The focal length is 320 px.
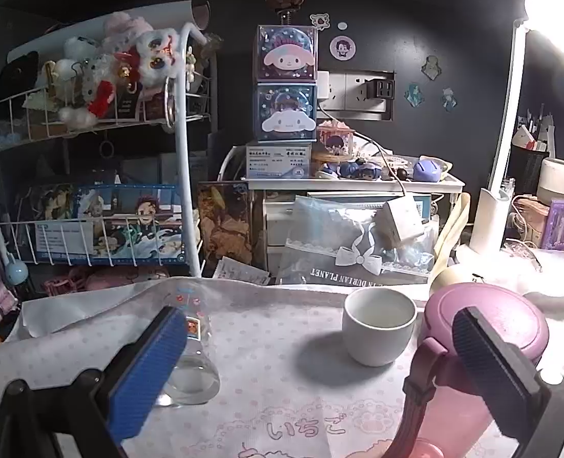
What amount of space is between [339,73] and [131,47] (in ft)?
1.377

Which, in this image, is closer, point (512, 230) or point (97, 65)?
point (97, 65)

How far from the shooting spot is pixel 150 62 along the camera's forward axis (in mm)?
272

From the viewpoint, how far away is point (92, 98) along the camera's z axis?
27.3 centimetres

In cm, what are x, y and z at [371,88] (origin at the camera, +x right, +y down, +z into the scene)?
(17.1, -27.8, 56.0)

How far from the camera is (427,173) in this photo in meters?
0.450

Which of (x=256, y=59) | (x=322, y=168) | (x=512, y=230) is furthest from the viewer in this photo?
(x=512, y=230)

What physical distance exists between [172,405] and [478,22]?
2.826 ft

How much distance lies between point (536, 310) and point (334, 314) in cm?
29.3

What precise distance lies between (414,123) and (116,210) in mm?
567

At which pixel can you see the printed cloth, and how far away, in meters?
(272, 425), 0.251 meters

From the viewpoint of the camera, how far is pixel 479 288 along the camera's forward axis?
151 mm

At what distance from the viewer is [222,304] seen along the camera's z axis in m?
0.410

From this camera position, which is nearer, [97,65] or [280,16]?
[97,65]

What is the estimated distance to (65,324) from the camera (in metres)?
0.334

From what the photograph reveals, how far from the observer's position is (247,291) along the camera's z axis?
1.342 ft

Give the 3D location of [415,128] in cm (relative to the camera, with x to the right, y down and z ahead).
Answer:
(27.2, -20.7, 58.2)

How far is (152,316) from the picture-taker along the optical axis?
1.288 ft
